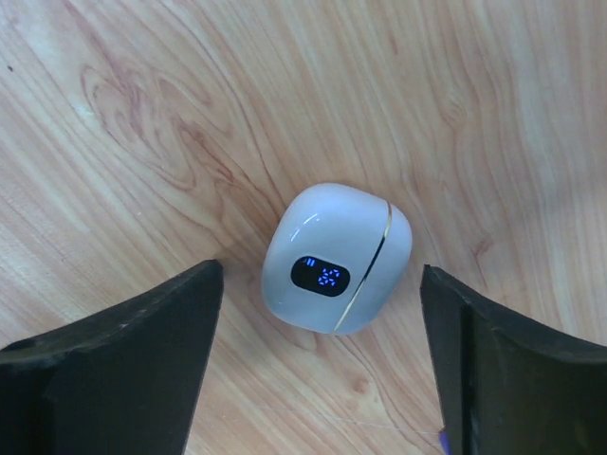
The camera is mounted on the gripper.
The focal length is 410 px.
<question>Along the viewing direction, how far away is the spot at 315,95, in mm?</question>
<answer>128 millimeters.</answer>
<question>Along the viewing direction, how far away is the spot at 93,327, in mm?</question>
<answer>91 millimeters.</answer>
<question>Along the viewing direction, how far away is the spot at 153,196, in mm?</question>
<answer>142 millimeters.</answer>
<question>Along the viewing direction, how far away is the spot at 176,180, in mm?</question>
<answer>140 millimeters.</answer>
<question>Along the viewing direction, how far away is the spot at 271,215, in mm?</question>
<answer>146 millimeters.</answer>
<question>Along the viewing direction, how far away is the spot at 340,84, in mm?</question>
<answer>126 millimeters.</answer>
